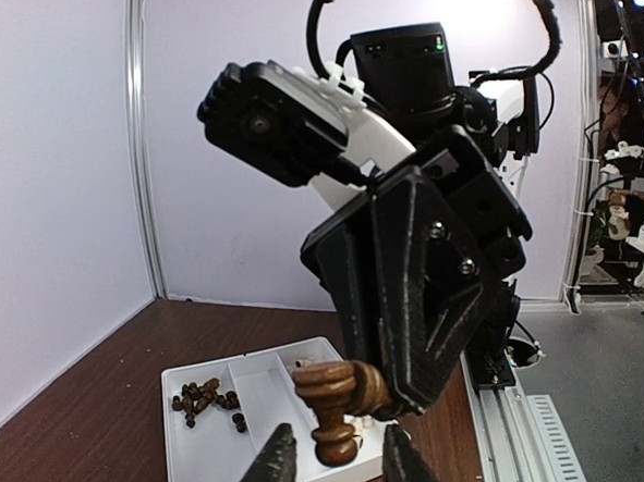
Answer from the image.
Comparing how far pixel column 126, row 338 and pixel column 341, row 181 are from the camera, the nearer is pixel column 341, row 181.
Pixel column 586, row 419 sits 37.6 cm from the camera.
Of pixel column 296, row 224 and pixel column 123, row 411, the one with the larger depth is pixel column 296, row 224.
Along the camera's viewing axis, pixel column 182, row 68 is 75.7 cm out.
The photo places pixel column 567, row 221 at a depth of 66.7 cm.
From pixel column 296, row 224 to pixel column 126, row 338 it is 44.5 cm.
